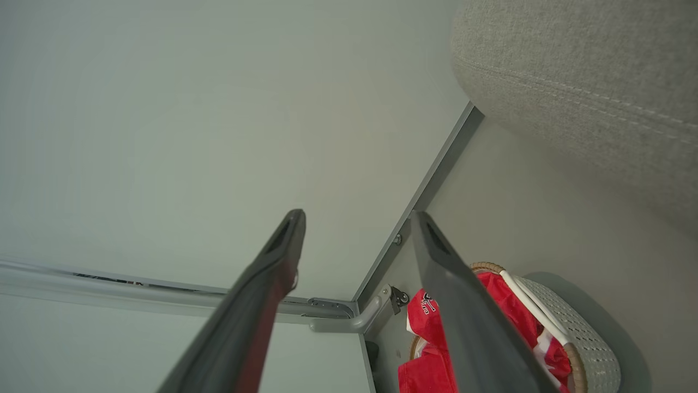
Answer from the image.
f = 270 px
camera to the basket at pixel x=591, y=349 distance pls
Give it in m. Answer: roughly 0.290 m
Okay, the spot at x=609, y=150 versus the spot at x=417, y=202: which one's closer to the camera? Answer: the spot at x=609, y=150
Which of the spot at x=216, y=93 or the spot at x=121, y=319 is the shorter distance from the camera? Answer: the spot at x=216, y=93
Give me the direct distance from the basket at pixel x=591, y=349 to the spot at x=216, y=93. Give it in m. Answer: roughly 0.715 m
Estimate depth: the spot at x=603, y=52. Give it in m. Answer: roughly 0.149 m
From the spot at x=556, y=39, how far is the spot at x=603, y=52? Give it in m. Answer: roughly 0.038 m
